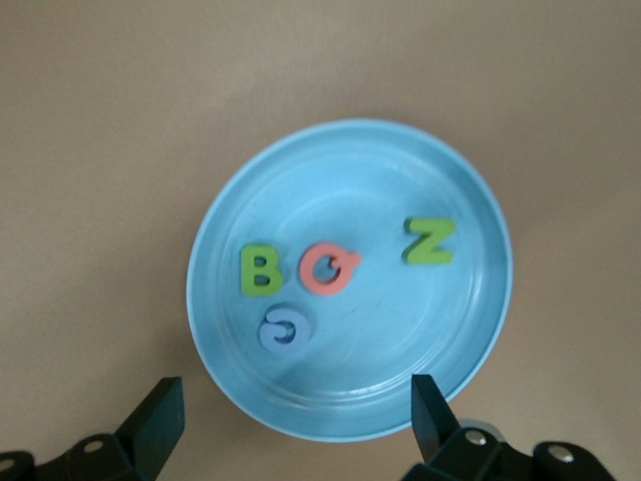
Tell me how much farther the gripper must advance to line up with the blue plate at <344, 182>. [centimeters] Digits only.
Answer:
8.2
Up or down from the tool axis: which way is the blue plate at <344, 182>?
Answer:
up
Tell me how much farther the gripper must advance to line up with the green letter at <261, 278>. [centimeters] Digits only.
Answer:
7.8
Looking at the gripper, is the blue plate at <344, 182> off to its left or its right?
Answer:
right
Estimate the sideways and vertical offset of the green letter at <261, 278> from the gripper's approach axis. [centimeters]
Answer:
left by 2.6; up by 2.9
